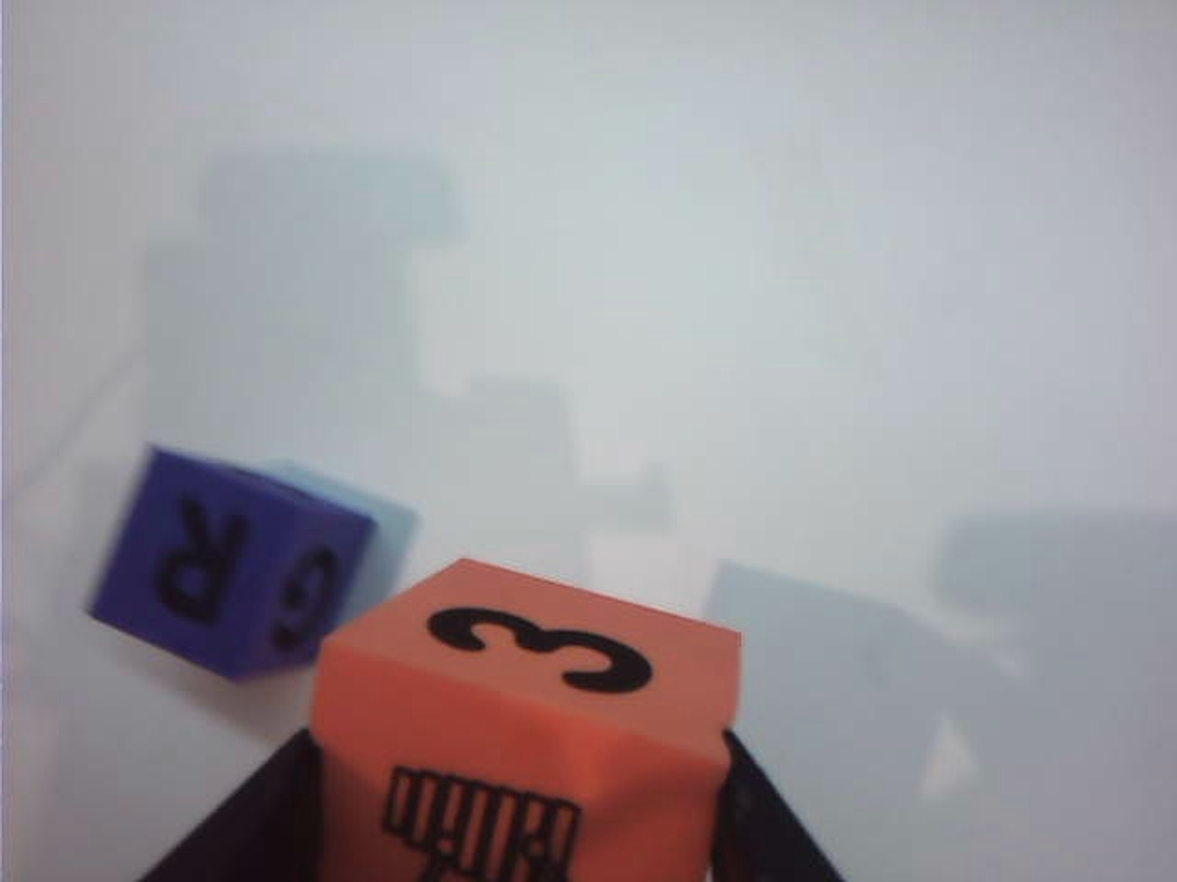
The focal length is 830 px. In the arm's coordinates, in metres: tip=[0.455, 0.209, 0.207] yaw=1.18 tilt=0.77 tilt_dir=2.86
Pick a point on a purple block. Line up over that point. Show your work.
Purple block: at (238, 561)
Where the gripper would land: (520, 763)
Gap right in the image ≈ -0.104 m
Gap up in the image ≈ 0.030 m
Image right, in the arm's axes = (cos(yaw), sin(yaw)) = (cos(1.18), sin(1.18)) = (0.381, 0.925)
Image up, in the arm's axes = (-sin(yaw), cos(yaw)) = (-0.925, 0.381)
Move = gap right × image right + gap up × image up = -0.104 × (0.381, 0.925) + 0.030 × (-0.925, 0.381) = (-0.067, -0.085) m
New position = tip + move = (0.455, 0.209) + (-0.067, -0.085) = (0.388, 0.124) m
Distance to move = √((-0.067)² + (-0.085)²) = 0.108 m
Lined up before the move (within 0.02 m)? 0.108 ≥ 0.02, so no
